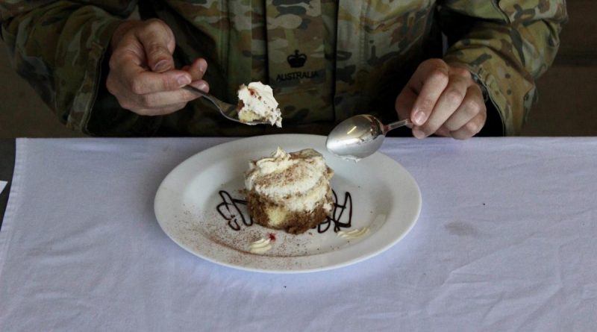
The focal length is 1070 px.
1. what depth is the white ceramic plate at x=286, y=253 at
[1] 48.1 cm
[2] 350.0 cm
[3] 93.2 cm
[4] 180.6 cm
3
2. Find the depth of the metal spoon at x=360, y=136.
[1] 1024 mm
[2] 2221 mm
1
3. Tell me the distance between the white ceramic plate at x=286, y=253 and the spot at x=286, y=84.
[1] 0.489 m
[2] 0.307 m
2
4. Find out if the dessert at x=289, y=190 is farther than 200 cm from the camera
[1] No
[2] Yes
1
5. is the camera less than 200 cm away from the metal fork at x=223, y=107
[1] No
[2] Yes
2
